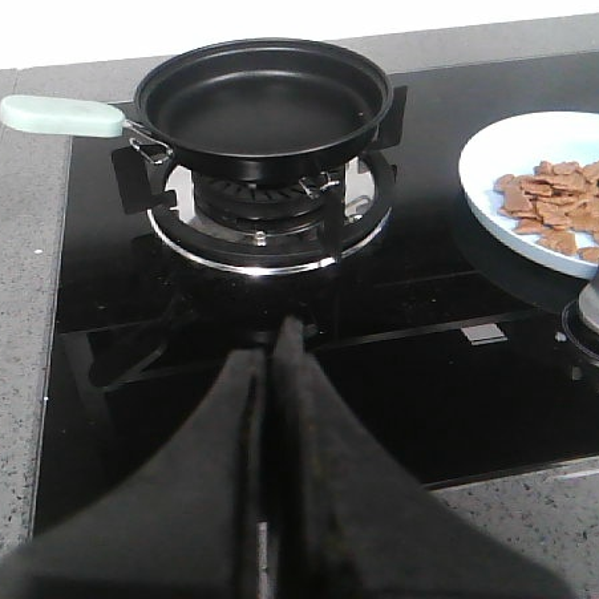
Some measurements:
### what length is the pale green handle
63 mm

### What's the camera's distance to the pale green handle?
346 mm

